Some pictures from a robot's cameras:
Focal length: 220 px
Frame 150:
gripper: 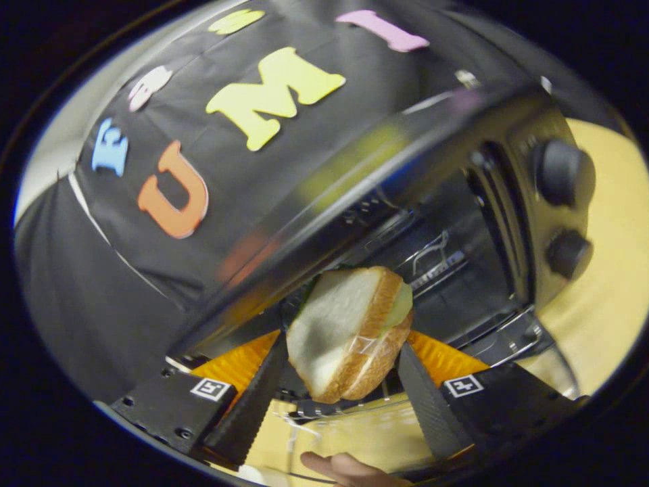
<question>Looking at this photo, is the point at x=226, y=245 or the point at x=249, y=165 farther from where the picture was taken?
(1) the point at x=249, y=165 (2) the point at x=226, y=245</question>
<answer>2</answer>
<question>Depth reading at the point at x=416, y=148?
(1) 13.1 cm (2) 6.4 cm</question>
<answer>2</answer>
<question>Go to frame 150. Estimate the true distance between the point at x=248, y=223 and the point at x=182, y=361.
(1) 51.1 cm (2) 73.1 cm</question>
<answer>1</answer>
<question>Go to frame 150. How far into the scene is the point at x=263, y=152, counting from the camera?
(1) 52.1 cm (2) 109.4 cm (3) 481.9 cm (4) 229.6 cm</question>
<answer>1</answer>
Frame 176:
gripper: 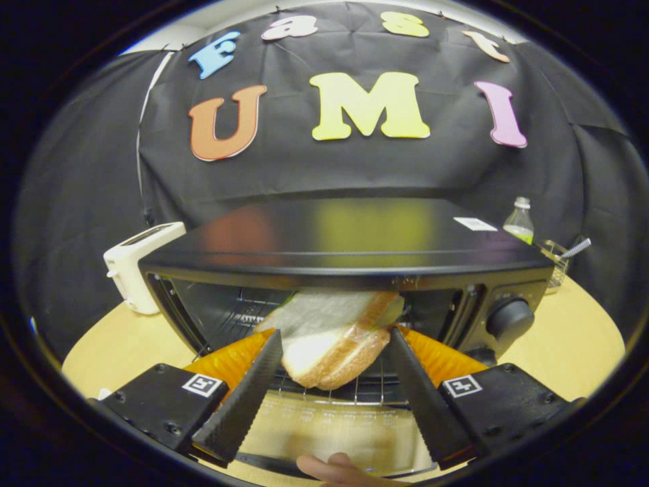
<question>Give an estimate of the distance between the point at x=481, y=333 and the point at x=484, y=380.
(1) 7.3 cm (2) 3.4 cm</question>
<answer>1</answer>
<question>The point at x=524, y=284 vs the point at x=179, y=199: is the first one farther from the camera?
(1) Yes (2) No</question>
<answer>2</answer>
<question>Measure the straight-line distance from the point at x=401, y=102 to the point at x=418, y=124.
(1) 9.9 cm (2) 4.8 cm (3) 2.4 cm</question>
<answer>1</answer>
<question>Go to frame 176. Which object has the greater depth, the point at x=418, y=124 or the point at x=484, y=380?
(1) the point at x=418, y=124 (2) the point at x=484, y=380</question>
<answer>1</answer>
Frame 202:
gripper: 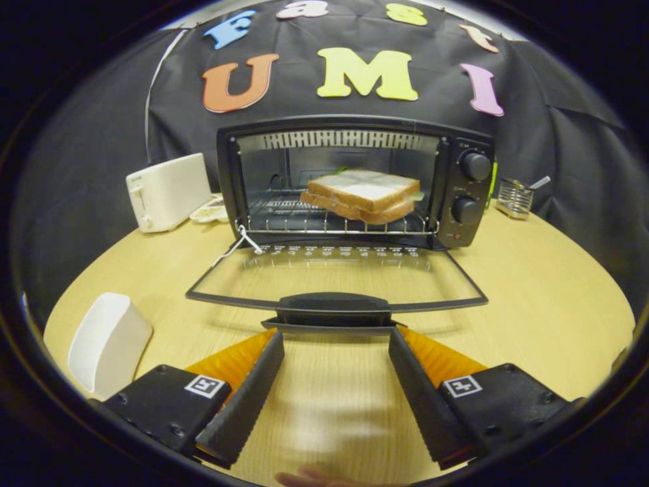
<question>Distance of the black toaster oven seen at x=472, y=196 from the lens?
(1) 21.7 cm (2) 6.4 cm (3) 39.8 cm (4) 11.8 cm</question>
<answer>1</answer>
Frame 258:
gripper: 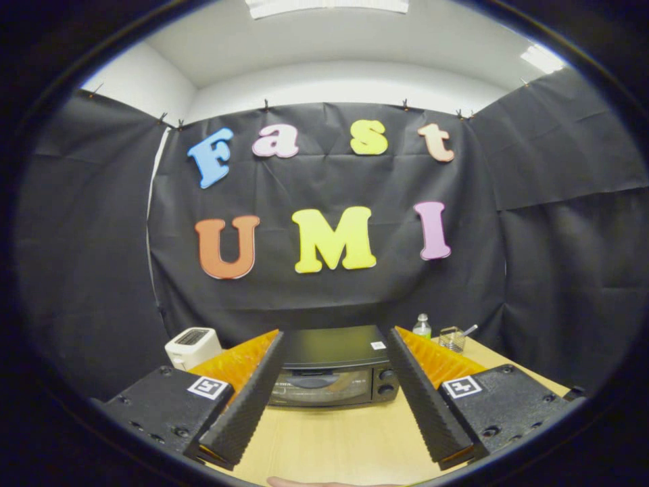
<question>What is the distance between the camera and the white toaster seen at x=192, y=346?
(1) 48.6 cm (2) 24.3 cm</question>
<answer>1</answer>
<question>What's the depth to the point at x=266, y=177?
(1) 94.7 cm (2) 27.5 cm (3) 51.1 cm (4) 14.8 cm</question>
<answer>1</answer>
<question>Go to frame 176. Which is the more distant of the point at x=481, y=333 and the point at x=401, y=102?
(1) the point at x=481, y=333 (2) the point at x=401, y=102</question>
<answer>2</answer>
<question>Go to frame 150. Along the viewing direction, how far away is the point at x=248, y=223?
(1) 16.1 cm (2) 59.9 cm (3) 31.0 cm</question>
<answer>2</answer>
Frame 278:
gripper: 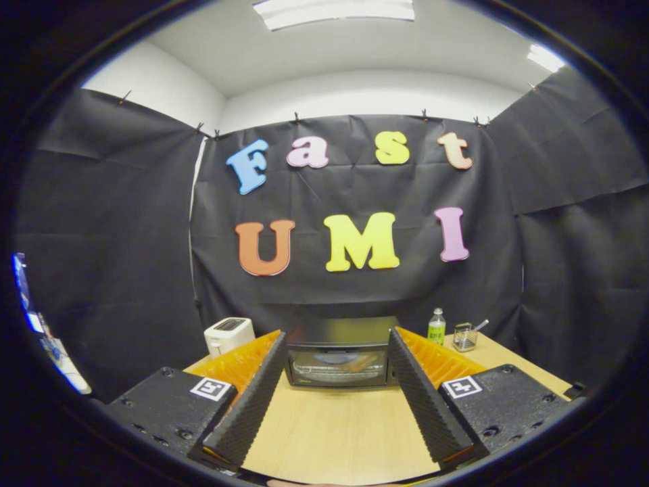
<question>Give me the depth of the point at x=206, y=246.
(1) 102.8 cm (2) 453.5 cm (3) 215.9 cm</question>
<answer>1</answer>
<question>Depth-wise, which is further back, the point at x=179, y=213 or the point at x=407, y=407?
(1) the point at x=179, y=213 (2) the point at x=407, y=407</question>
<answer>1</answer>
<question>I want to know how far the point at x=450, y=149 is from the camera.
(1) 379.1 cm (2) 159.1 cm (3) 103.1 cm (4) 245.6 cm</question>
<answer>3</answer>
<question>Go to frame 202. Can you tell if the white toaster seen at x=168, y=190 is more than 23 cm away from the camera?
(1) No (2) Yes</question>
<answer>2</answer>
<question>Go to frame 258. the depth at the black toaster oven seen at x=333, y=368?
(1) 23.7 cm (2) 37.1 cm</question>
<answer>2</answer>
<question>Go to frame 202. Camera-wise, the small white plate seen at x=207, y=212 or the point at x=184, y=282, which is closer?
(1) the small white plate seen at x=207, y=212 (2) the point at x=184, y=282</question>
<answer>2</answer>
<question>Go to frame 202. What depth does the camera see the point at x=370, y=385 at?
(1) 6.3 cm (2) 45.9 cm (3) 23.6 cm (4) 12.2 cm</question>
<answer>4</answer>
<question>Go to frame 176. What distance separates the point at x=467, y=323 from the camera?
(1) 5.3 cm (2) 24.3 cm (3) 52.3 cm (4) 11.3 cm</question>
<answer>4</answer>
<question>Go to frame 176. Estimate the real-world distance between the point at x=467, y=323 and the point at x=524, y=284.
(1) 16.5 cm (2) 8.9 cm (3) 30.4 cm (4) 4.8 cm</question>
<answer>4</answer>
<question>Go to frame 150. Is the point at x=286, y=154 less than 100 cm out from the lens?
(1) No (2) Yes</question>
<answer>2</answer>
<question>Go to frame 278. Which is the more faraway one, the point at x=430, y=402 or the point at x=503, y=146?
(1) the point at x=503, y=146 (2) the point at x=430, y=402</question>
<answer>1</answer>
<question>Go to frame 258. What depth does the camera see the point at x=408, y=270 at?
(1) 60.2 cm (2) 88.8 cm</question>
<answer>2</answer>
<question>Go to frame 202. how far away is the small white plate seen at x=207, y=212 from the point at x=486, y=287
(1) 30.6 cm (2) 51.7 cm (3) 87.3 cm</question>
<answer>2</answer>
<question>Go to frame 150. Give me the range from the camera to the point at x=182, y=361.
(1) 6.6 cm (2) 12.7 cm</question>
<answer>2</answer>
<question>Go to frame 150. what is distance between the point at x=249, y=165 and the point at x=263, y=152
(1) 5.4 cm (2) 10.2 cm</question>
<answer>1</answer>
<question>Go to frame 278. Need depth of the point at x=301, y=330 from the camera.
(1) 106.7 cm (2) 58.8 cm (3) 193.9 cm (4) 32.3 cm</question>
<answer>2</answer>
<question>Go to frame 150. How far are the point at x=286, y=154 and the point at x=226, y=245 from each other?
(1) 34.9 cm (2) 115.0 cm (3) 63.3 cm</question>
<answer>1</answer>
